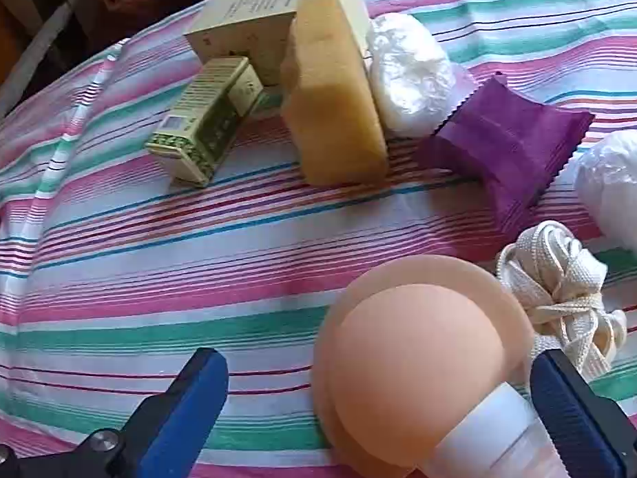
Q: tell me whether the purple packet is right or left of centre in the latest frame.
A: right
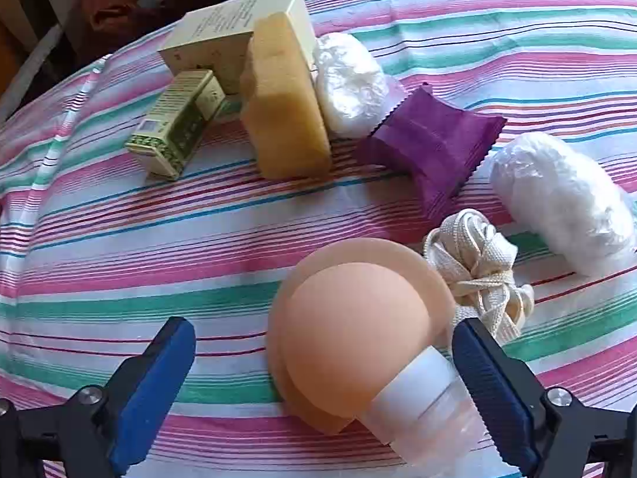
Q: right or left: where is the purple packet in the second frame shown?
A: right
